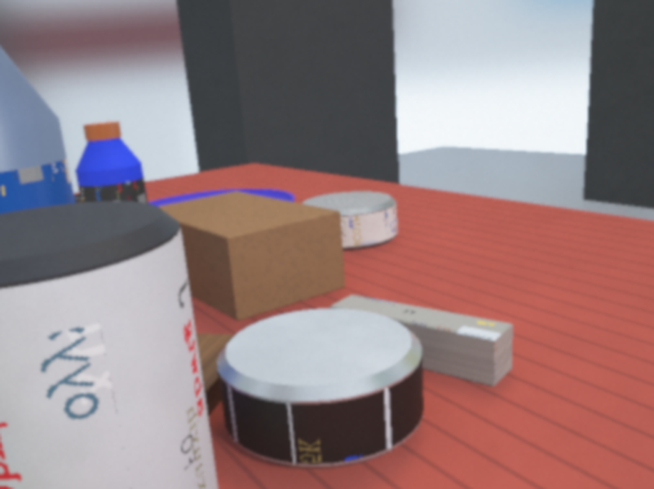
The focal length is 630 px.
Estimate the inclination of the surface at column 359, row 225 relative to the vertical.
0°
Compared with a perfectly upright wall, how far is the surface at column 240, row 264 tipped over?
0°
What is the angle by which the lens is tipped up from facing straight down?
75°
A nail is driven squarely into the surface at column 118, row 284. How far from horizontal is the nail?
0°
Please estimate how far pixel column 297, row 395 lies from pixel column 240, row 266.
6.6 inches
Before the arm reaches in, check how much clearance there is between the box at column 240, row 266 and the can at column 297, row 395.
3.4 inches
